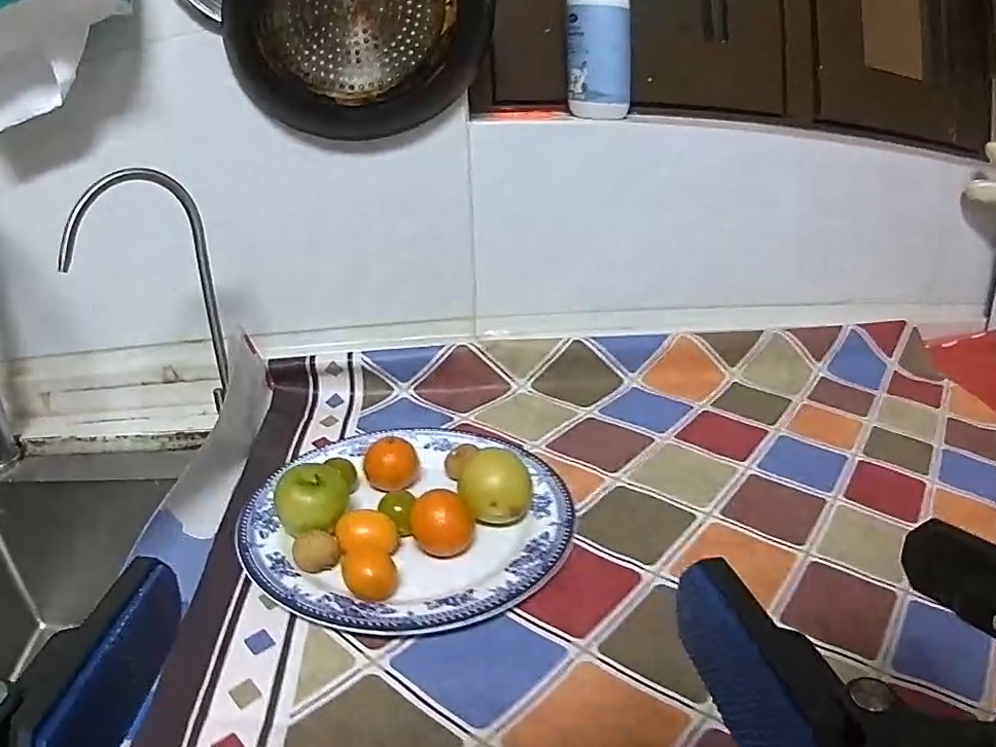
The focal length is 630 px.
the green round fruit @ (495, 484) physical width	4cm.
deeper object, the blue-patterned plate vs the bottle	The bottle.
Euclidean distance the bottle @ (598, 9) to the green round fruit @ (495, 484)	43cm.
